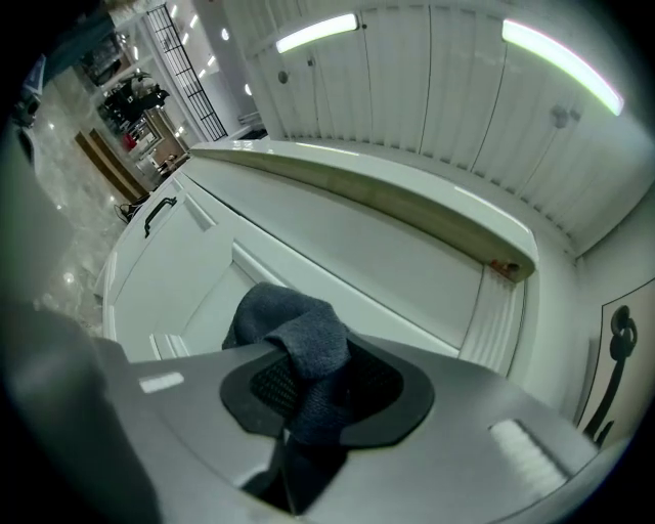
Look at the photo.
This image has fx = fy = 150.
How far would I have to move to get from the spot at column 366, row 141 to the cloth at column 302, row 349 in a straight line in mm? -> 2627 mm.
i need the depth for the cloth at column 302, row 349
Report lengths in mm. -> 76 mm.
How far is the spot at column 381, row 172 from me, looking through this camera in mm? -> 145 mm.
